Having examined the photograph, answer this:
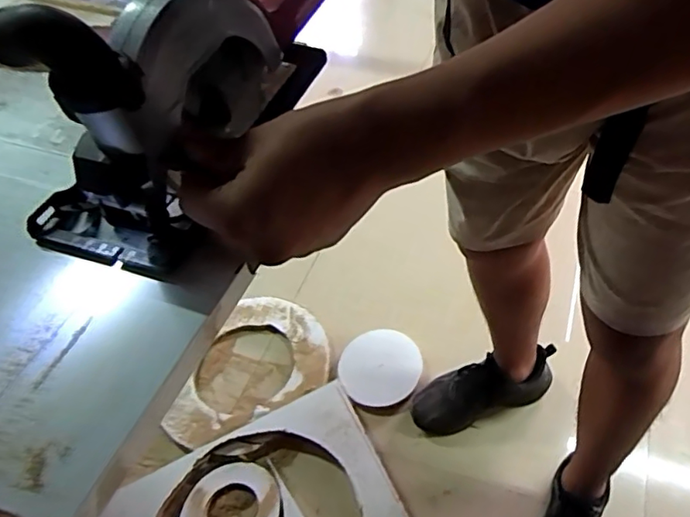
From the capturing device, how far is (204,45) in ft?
1.158

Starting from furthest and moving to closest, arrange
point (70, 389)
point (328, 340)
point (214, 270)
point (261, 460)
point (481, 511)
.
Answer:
point (328, 340) → point (261, 460) → point (481, 511) → point (214, 270) → point (70, 389)

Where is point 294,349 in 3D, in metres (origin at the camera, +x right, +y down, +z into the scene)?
(-0.092, 0.184, 1.157)

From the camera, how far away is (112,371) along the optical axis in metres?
0.316

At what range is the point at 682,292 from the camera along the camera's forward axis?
47.7 centimetres

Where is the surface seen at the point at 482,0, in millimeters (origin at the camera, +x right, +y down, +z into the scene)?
(120, -223, 452)

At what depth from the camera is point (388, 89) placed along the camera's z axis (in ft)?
0.898

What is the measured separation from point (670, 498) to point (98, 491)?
0.952m

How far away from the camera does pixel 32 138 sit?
43.9cm

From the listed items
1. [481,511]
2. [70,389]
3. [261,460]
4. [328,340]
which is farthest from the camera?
[328,340]

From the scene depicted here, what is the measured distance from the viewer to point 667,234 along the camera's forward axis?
0.447m

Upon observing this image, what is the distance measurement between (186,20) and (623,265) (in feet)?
1.381

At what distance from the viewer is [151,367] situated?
0.312 m

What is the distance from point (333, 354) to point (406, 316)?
0.168 metres

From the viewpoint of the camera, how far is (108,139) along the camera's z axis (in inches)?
12.82

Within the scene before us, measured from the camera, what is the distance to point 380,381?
107.8 cm

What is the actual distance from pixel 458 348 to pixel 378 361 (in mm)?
162

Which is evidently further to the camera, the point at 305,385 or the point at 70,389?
the point at 305,385

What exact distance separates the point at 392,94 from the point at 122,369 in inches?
7.92

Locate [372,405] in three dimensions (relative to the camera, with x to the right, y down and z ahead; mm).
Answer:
(59, 279, 1063)

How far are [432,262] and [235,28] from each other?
2.751ft

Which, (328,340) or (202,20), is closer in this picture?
(202,20)

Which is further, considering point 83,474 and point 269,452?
point 269,452
